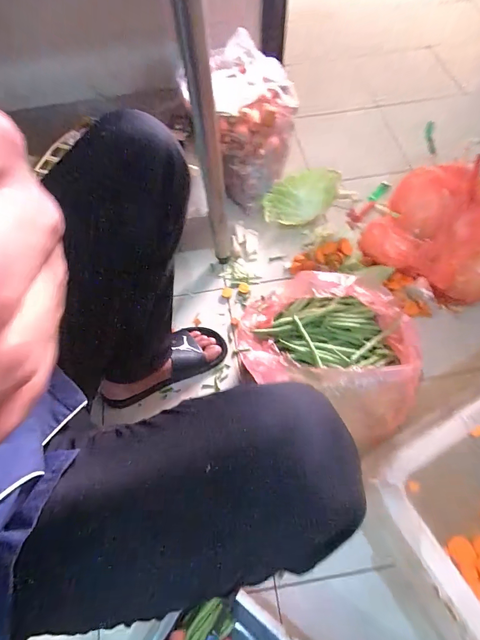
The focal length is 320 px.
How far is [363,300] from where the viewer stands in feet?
1.967

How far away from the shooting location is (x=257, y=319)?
1.942ft

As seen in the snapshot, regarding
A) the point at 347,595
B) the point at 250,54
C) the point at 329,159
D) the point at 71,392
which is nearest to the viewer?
the point at 71,392

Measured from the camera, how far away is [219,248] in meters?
0.821

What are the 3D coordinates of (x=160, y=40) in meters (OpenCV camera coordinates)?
(-0.162, -0.571, 0.655)

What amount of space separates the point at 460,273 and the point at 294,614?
721mm

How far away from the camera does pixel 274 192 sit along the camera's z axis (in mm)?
847

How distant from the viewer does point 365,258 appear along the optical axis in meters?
0.772

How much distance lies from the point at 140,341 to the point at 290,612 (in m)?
0.521

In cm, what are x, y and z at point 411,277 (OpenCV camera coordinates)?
(40.2, -10.0, 75.0)

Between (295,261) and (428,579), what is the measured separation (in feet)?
2.085

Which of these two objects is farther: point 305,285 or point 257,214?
point 257,214

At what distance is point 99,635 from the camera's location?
0.528 meters

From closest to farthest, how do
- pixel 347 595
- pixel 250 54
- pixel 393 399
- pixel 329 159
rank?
pixel 393 399, pixel 347 595, pixel 250 54, pixel 329 159

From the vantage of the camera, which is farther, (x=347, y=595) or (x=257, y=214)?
(x=257, y=214)

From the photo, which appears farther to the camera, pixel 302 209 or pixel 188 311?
pixel 302 209

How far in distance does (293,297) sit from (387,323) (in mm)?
176

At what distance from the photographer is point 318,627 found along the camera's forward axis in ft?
1.823

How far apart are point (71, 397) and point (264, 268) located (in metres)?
0.564

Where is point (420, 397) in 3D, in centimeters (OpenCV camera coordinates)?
(37.3, 16.0, 66.1)

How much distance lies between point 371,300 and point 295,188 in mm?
416

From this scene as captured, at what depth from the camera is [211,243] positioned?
82.6 cm

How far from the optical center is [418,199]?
0.765 meters
